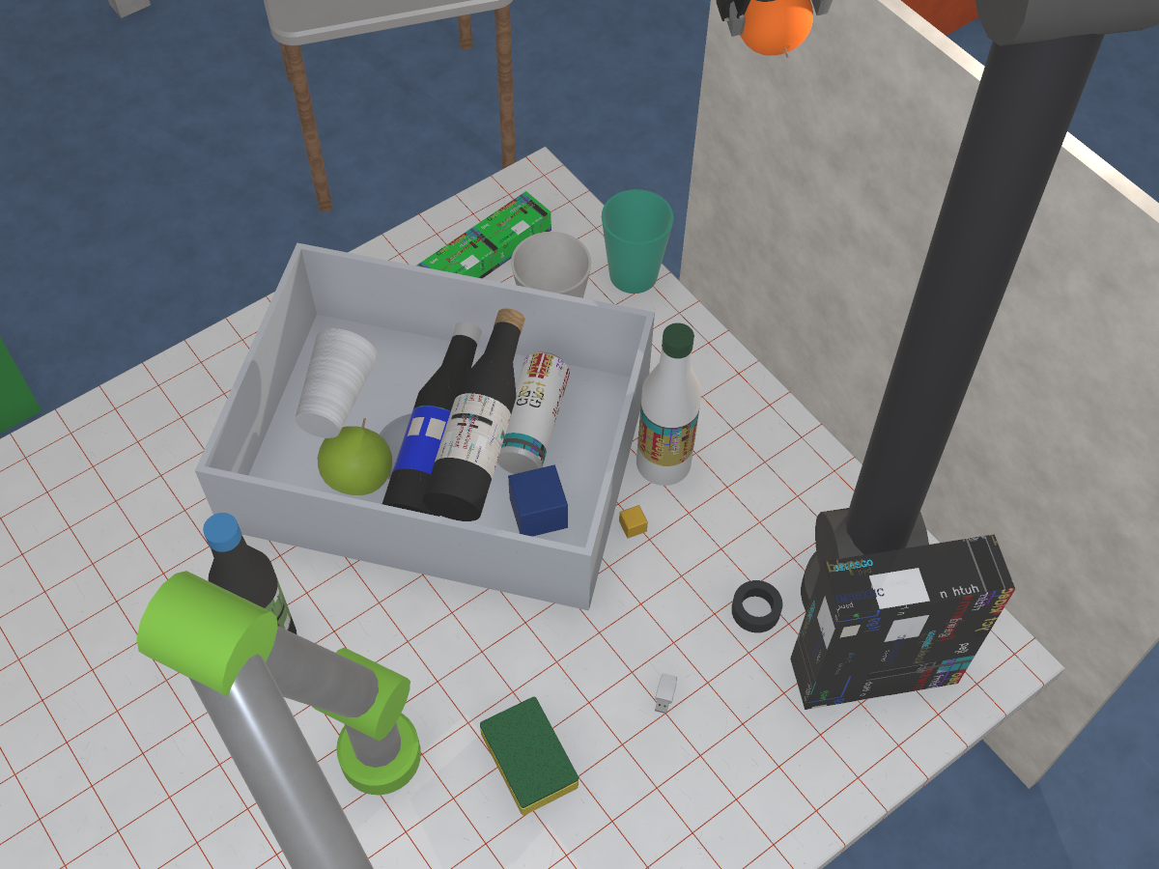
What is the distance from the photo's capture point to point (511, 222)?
1.678 metres

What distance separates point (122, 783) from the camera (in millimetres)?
1342

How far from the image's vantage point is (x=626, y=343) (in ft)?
5.076

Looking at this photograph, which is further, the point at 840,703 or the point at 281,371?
the point at 281,371

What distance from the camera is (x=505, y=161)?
285.6cm

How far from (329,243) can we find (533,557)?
5.115ft

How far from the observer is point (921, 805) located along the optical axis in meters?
2.190

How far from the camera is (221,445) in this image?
1.427m

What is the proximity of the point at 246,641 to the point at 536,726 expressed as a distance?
528 mm

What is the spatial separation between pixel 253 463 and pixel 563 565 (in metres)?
0.385

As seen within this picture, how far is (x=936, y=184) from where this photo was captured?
1631 mm

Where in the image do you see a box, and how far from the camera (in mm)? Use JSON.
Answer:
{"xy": [492, 238], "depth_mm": 1664}

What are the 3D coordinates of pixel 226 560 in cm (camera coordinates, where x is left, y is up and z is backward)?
(31.2, -11.1, -125.0)

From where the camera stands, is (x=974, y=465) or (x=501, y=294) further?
(x=974, y=465)

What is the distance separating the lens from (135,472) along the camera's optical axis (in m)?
1.527

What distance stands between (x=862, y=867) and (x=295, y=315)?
122.3 cm

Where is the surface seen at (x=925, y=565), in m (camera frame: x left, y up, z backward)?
(-0.303, -0.115, -1.238)

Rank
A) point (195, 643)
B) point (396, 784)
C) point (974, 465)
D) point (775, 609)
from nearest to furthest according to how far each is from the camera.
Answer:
1. point (195, 643)
2. point (396, 784)
3. point (775, 609)
4. point (974, 465)

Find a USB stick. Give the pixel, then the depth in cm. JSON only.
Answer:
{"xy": [665, 692], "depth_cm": 138.9}
